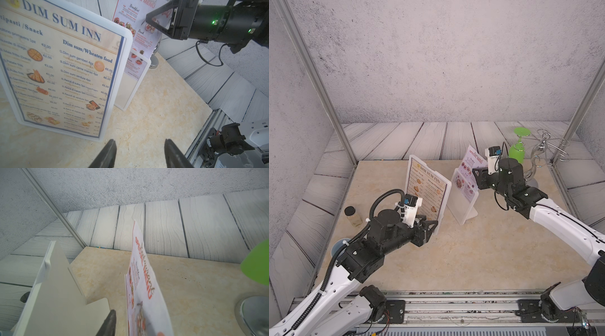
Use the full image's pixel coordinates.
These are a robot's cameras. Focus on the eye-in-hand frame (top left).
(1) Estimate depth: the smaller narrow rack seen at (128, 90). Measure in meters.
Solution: It's roughly 0.334 m from the lens.
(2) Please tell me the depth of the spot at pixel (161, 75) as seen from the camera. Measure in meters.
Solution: Around 0.623 m.
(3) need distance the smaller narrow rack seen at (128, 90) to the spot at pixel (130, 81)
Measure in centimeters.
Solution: It's about 3.4 cm.
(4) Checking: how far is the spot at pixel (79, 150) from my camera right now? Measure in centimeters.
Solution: Around 26.5 cm.
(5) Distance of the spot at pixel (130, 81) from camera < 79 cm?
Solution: Yep
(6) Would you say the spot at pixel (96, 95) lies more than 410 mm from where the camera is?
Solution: Nope
